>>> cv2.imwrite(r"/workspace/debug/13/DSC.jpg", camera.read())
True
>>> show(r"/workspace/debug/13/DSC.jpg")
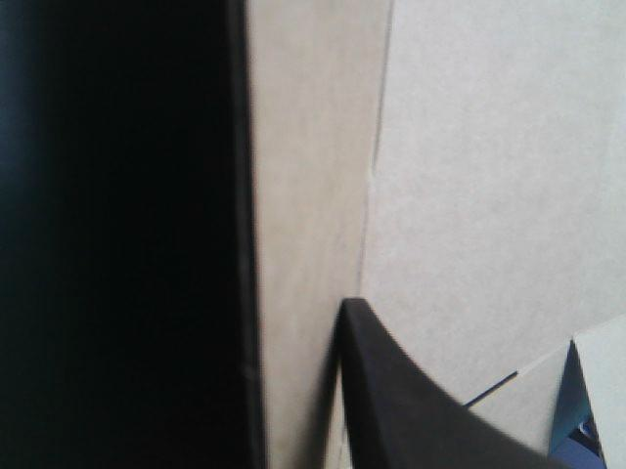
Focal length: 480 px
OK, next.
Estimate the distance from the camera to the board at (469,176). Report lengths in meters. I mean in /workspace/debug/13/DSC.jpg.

0.17

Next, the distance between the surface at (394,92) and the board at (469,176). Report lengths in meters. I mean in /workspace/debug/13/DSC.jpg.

0.05

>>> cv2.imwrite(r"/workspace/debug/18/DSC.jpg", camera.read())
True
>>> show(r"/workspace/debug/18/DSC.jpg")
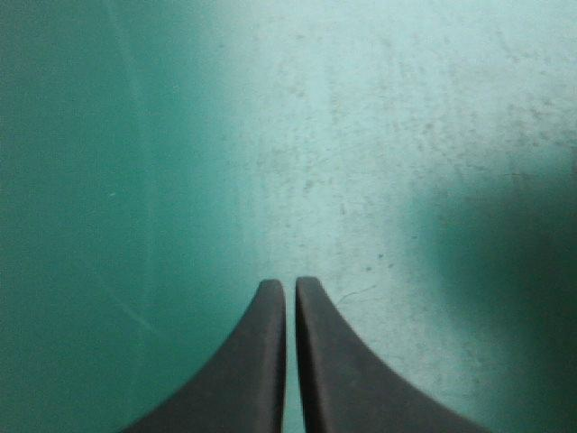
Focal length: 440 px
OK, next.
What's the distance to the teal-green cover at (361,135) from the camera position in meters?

0.35

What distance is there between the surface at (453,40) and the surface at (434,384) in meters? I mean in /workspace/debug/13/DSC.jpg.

0.10

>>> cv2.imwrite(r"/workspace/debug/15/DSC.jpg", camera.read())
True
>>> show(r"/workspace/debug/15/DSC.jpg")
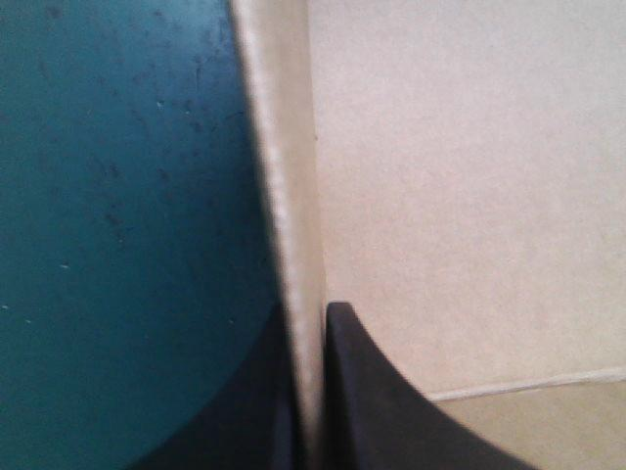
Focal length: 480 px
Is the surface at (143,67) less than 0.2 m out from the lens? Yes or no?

Yes

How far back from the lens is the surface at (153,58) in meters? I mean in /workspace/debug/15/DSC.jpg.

0.17

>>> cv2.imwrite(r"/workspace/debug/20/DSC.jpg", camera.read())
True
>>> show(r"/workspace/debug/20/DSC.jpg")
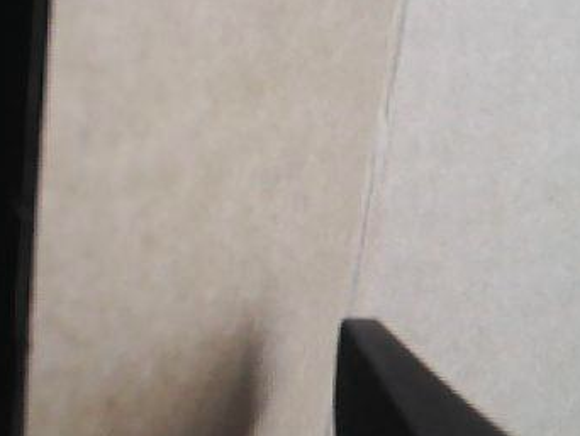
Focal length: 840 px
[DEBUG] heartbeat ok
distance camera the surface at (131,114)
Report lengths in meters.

0.08

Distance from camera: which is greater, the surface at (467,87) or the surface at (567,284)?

surface at (567,284)

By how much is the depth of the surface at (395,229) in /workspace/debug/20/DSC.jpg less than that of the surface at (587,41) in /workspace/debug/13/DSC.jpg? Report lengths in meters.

0.03

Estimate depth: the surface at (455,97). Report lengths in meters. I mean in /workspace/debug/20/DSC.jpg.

0.16

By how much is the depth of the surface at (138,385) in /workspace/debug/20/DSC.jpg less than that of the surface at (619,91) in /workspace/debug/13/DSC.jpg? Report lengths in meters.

0.13

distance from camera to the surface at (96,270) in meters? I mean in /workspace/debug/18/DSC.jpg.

0.31

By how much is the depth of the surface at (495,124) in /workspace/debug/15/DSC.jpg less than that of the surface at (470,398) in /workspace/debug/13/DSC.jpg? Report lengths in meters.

0.03

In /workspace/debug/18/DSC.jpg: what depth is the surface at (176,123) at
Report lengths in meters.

0.34

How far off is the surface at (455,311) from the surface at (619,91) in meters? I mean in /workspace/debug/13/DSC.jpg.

0.13

